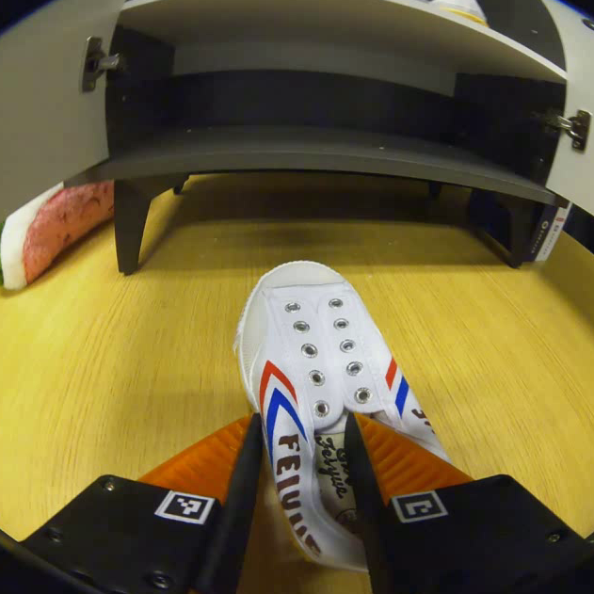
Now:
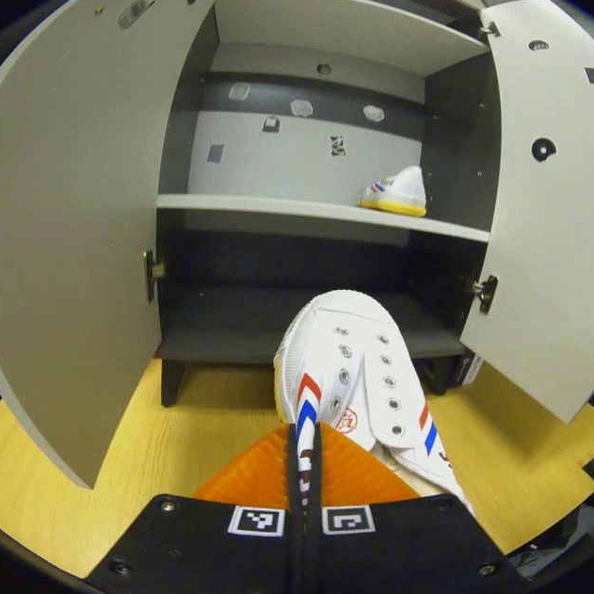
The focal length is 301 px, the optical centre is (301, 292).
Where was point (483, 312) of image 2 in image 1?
[577, 150]
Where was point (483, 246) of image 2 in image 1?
[560, 86]
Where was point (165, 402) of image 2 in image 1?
[124, 269]
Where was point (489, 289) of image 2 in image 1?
[579, 127]
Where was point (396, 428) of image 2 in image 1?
moved
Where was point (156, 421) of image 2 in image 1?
[109, 297]
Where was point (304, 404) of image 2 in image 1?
moved
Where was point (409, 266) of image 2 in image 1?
[460, 114]
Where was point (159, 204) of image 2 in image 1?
[127, 6]
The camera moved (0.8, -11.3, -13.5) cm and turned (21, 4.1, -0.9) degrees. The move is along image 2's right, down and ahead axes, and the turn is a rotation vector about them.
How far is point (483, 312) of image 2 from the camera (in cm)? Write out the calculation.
In image 1: (577, 150)
Lens distortion: too large to triangulate
Depth ~ 38.1 cm
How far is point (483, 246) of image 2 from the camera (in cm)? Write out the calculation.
In image 1: (560, 86)
Lens distortion: too large to triangulate
Depth ~ 38.9 cm
